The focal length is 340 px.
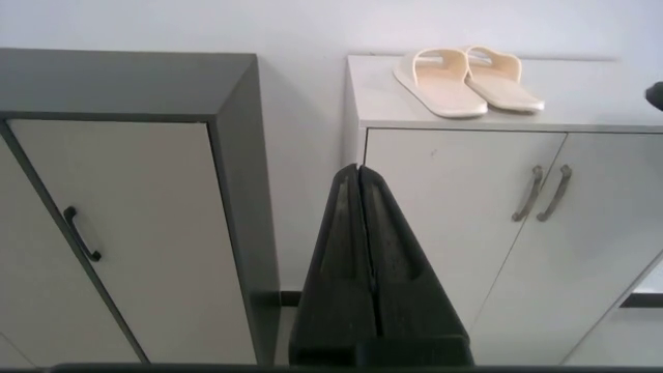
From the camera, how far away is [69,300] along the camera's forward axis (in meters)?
0.643

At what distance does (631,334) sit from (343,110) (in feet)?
3.981

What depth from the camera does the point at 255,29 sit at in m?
0.628

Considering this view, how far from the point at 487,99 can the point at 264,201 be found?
0.495 metres

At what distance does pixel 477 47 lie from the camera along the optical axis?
0.506m

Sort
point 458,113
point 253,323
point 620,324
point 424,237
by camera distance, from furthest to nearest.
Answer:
point 620,324 → point 253,323 → point 424,237 → point 458,113

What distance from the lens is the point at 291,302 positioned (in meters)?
1.108

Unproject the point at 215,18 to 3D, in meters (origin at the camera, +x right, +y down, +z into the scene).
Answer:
(-0.206, -0.315, 0.613)

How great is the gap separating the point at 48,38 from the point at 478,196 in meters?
0.802

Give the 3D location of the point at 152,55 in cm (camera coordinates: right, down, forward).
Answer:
(-32.6, -25.1, 62.1)

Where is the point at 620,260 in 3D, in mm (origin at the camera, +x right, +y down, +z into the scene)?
(525, 125, 606)

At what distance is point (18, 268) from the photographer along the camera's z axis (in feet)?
1.914

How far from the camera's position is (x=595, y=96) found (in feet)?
1.716

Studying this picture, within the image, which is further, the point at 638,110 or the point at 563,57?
the point at 563,57

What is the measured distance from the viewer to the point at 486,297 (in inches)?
25.79

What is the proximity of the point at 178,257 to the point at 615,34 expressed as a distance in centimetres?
93.5

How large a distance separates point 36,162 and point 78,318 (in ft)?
1.282

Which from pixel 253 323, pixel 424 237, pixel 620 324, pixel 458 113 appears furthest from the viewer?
pixel 620 324

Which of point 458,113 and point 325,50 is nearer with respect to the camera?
point 458,113

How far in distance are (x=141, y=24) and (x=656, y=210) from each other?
36.69 inches

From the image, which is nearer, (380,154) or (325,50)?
(380,154)

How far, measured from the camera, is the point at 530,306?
2.235 ft

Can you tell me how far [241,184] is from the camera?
54.4cm
